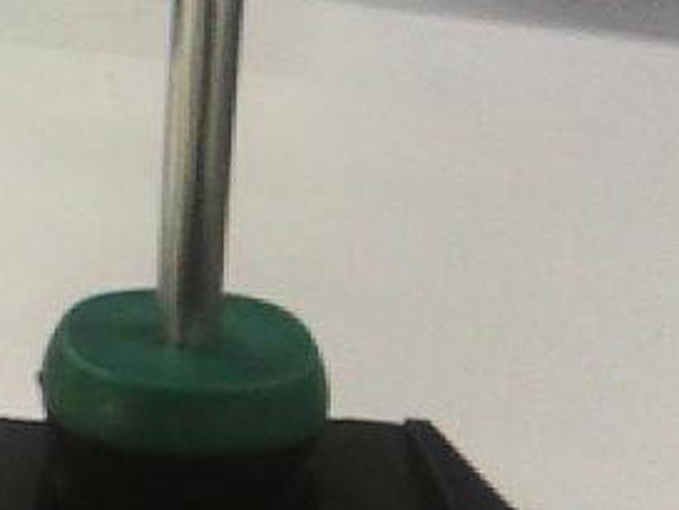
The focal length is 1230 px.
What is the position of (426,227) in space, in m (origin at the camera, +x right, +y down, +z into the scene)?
(0.046, -0.015, 0.674)

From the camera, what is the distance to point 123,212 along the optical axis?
681 millimetres

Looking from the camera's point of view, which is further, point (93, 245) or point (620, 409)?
point (93, 245)

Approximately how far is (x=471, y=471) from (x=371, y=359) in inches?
20.04

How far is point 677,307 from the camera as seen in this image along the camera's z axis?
638 millimetres

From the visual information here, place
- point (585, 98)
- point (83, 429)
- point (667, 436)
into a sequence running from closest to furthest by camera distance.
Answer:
point (83, 429), point (667, 436), point (585, 98)

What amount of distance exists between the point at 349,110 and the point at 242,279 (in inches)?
5.81

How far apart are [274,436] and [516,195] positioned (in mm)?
611

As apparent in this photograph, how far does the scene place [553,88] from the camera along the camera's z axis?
75.5cm

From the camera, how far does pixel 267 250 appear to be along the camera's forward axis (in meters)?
0.662

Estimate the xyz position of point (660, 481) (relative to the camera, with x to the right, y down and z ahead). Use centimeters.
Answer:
(13.8, 9.8, 56.9)

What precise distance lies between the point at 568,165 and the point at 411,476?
0.622m

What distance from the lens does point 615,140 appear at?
72.2 cm

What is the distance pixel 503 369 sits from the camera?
61.0 centimetres

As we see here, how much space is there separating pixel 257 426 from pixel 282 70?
68.7cm

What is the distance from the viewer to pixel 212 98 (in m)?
0.100

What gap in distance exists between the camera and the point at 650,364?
614 millimetres

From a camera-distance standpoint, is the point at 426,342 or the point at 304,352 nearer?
the point at 304,352

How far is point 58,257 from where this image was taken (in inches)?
25.84

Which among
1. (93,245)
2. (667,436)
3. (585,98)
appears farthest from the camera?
(585,98)

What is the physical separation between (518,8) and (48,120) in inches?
12.22

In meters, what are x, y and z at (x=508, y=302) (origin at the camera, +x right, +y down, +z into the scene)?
(0.084, 0.023, 0.640)

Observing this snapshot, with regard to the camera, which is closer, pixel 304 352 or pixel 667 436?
pixel 304 352
